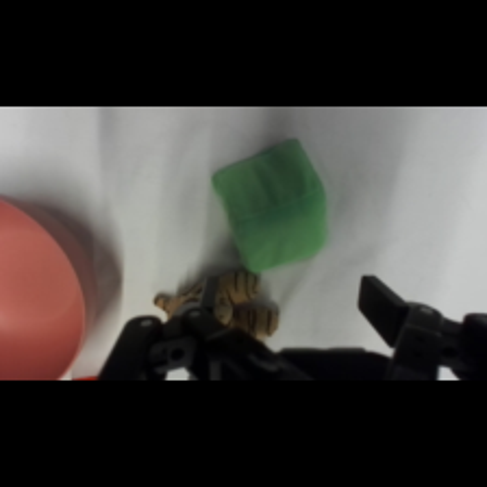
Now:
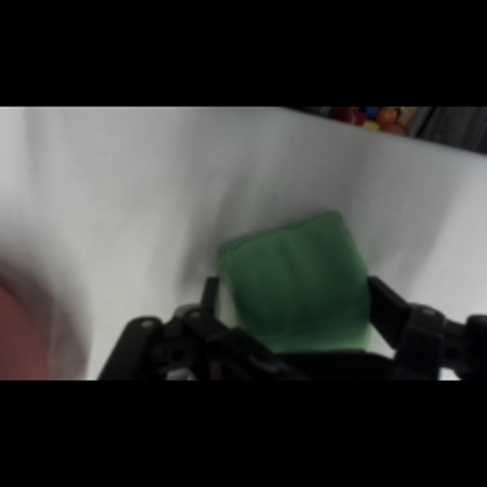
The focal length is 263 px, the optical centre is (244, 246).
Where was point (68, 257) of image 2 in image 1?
[101, 200]
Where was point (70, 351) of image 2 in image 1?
[109, 273]
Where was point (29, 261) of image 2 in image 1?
[74, 207]
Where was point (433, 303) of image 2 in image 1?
[373, 203]
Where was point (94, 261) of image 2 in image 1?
[120, 201]
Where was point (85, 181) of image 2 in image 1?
[109, 142]
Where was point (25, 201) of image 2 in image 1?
[68, 162]
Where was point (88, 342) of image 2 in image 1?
[121, 264]
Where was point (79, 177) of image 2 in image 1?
[104, 140]
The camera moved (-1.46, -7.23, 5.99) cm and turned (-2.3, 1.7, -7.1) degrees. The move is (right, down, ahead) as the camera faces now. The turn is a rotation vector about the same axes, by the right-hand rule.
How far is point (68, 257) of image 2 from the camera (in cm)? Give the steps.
In image 1: (101, 200)
Lens distortion: small
Corrected for the turn = (101, 200) rotated by (2.3, -1.7, 7.1) degrees = (97, 170)
Disparity in y = 170 - 257 = -87 px
Pixels from centre = 170 - 246 = -76 px
Depth = (focal length · move down - pixels from centre · move ahead) / disparity = (263 · (-7.23) - (-76) · 5.99) / (-87) = (-1901.49 - (-455.24)) / (-87) = -1446.25 / (-87) = 16.6 cm
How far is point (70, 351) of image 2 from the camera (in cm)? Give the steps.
In image 1: (109, 273)
Lens distortion: small
Corrected for the turn = (109, 273) rotated by (2.3, -1.7, 7.1) degrees = (98, 245)
Disparity in y = 245 - 351 = -106 px
Pixels from centre = 245 - 246 = -1 px
Depth = (focal length · move down - pixels from centre · move ahead) / disparity = (263 · (-7.23) - (-1) · 5.99) / (-106) = (-1901.49 - (-5.99)) / (-106) = -1895.5 / (-106) = 17.9 cm
